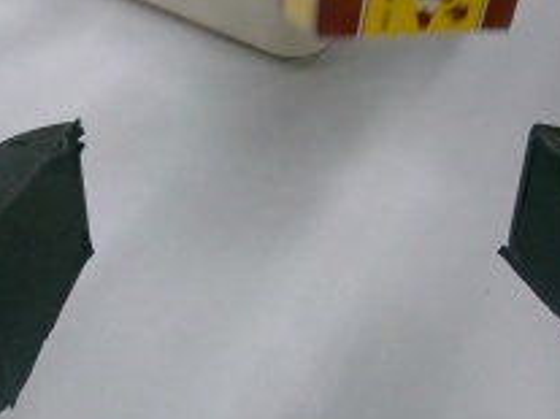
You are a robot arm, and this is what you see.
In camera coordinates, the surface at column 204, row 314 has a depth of 19.6 centimeters.
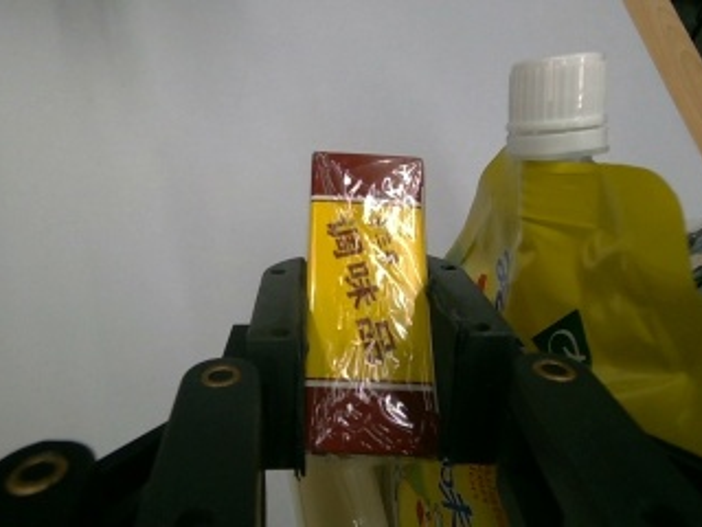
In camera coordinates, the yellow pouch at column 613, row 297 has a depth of 9.8 centimeters.
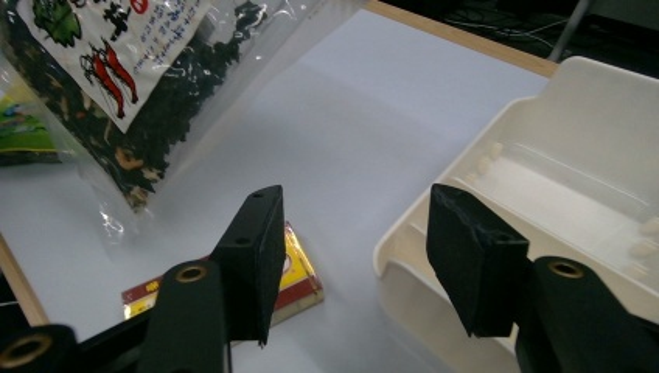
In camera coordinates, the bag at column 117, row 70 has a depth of 20.5 centimeters.
